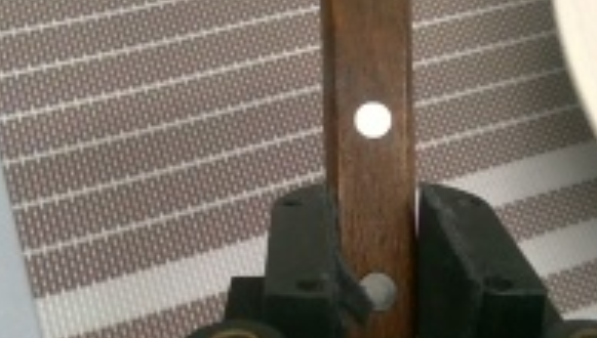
[request] More than 30 centimeters between the camera and the spot at pixel x=213, y=93? Yes or no?
[reply] No.
[request] Tell me if the spot at pixel x=293, y=99 is nearer to the camera than 8.8 centimeters. Yes or no?
[reply] No.
[request] distance from the spot at pixel x=481, y=314 to the spot at pixel x=133, y=250, in centimeters?
[reply] 11.4
[request] How far away does the spot at pixel x=487, y=170 sit from the point where this was shot, in centimeters?
[reply] 19.2
[request] Quick sanity check: the spot at pixel x=192, y=41 more than 30 centimeters out from the camera? Yes or no?
[reply] No.
[request] Given the spot at pixel x=238, y=308 and the spot at pixel x=133, y=250, return the one closer to the camera.
[reply] spot at pixel x=238, y=308
[request] From where this photo was taken, how far away is the spot at pixel x=481, y=314, in centimeters?
[reply] 7.5
